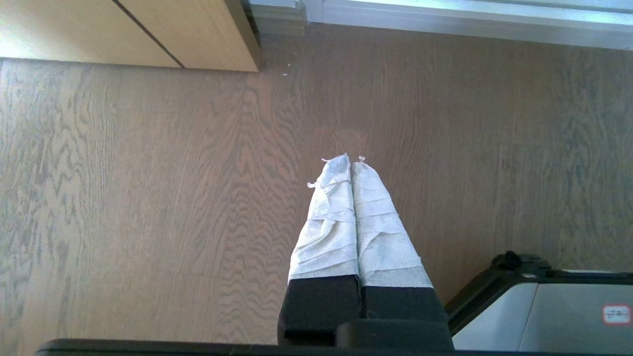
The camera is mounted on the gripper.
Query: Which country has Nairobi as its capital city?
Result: Kenya
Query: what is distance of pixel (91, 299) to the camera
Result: Approx. 66.9 cm
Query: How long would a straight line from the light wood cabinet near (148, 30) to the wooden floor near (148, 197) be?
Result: Approx. 32.9 cm
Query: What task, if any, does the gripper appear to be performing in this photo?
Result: The gripper is closed above the floor and does not appear to be handling any object.
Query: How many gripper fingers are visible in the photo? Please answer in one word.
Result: Two
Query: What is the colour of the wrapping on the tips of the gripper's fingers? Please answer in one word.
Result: White
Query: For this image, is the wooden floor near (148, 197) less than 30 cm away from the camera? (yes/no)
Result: No
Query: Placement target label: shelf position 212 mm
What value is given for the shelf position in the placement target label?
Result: The shelf position is given as 212 mm.
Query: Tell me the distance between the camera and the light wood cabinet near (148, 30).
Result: Approx. 53.9 cm
